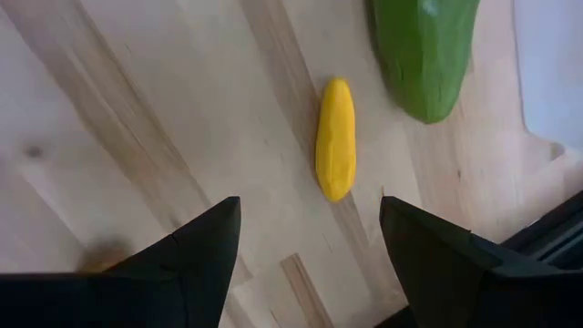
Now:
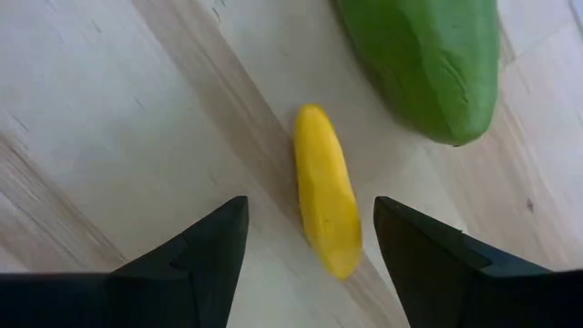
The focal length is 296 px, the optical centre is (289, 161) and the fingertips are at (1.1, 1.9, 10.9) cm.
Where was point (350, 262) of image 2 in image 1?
[344, 190]
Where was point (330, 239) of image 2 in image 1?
[335, 173]
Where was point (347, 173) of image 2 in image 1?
[354, 133]
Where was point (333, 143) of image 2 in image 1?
[351, 111]
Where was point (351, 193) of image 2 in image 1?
[354, 146]
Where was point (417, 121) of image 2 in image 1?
[405, 105]
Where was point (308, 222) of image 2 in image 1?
[321, 160]
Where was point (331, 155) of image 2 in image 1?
[347, 119]
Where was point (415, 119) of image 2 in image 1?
[405, 103]
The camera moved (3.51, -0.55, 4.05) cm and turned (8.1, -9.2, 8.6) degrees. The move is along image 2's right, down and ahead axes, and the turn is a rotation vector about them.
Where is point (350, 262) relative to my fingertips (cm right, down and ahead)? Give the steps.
Same point in image 1: (344, 190)
Lens distortion: small
With the camera's turn undone = (344, 190) rotated by (-8.1, 9.2, -8.6) degrees = (404, 222)
Shift in x = 404 - 350 = 54 px
Pixels from centre = 404 - 289 = 115 px
Depth = (focal length * move right - pixels from centre * move ahead) / shift = (296 * 3.51 - 115 * 4.05) / 54 = (1038.96 - 465.75) / 54 = 573.21 / 54 = 10.6 cm
Right of the camera = (x - centre x) * depth / focal length = (350 - 289) * 10.6 / 296 = 2.2 cm
Down from the camera = (y - centre y) * depth / focal length = (262 - 161) * 10.6 / 296 = 3.6 cm
Offset = (right, down, depth) - fingertips = (2.2, 3.6, 10.6) - (1.1, 1.9, 10.9) = (1.1, 1.7, -0.3) cm
Would closing now pinch that exact spot? maybe
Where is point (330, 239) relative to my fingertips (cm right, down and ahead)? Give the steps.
Same point in image 1: (335, 173)
Lens distortion: small
With the camera's turn undone = (335, 173) rotated by (-8.1, 9.2, -8.6) degrees = (391, 206)
Shift in x = 391 - 330 = 61 px
Pixels from centre = 391 - 289 = 102 px
Depth = (focal length * move right - pixels from centre * move ahead) / shift = (296 * 3.51 - 102 * 4.05) / 61 = (1038.96 - 413.1) / 61 = 625.86 / 61 = 10.3 cm
Right of the camera = (x - centre x) * depth / focal length = (330 - 289) * 10.3 / 296 = 1.4 cm
Down from the camera = (y - centre y) * depth / focal length = (239 - 161) * 10.3 / 296 = 2.7 cm
Offset = (right, down, depth) - fingertips = (1.4, 2.7, 10.3) - (1.1, 1.9, 10.9) = (0.3, 0.8, -0.6) cm
Would closing now pinch that exact spot? yes
